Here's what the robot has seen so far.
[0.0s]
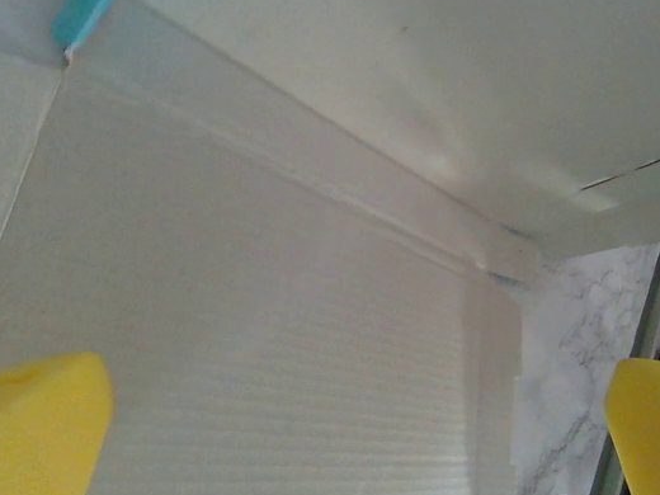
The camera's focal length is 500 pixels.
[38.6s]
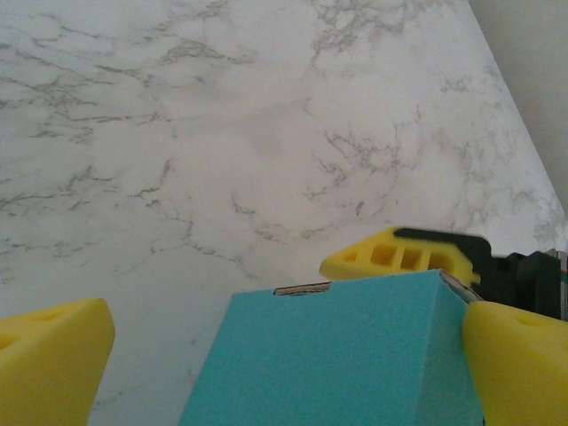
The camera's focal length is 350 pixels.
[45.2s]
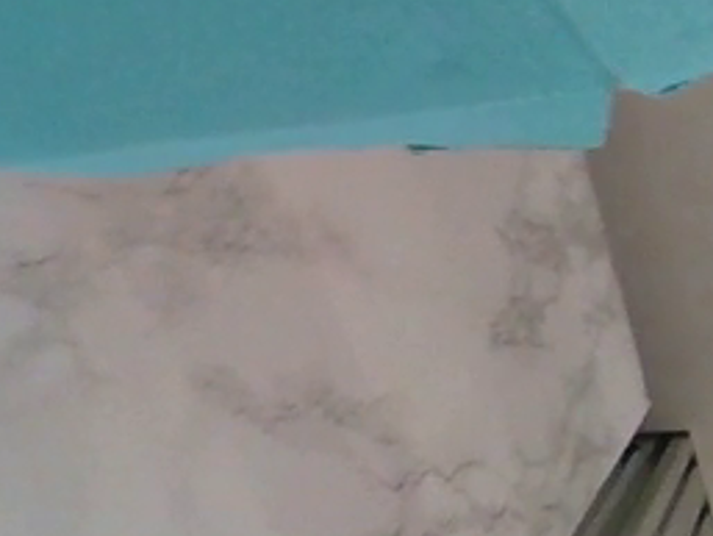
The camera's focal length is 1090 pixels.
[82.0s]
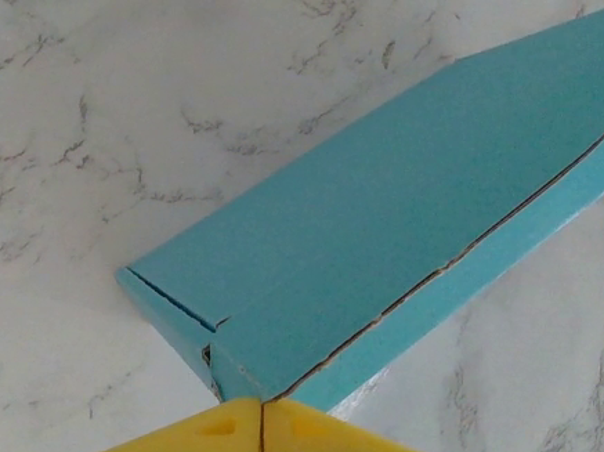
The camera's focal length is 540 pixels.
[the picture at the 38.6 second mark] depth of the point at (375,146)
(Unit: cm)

30.1 cm.

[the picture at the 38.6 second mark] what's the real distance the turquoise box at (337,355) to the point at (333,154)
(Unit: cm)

18.5 cm.

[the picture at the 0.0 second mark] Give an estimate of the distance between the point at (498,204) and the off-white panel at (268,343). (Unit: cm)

14.0 cm.

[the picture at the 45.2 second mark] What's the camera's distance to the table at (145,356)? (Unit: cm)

28.8 cm.

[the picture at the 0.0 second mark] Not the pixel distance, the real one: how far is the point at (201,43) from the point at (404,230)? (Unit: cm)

10.2 cm.

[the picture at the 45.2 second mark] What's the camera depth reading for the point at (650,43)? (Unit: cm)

13.7 cm.

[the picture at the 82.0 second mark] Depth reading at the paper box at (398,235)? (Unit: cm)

13.1 cm.

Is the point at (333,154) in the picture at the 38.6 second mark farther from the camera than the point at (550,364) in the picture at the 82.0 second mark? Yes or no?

No.

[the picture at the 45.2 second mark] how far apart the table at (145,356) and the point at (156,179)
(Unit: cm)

5.0 cm.

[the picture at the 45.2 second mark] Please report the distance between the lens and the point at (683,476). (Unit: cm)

68.5 cm.

